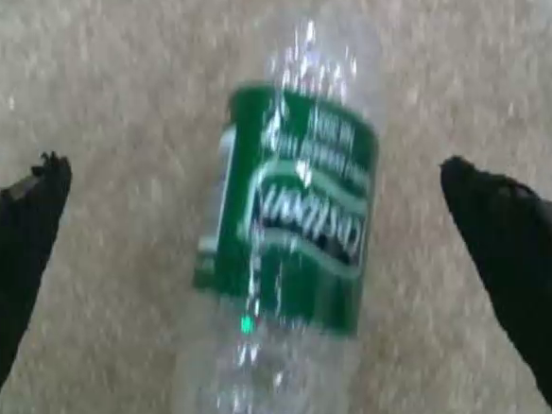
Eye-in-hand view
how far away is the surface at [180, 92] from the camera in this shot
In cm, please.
Roughly 20.4 cm.
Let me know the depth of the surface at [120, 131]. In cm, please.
Roughly 19.2 cm.
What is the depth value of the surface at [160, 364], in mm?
Roughly 176 mm.
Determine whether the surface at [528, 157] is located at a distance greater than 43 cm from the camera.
Nope.
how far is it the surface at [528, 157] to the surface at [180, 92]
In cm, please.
Roughly 17.8 cm.
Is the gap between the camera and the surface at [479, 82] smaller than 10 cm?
Nope.
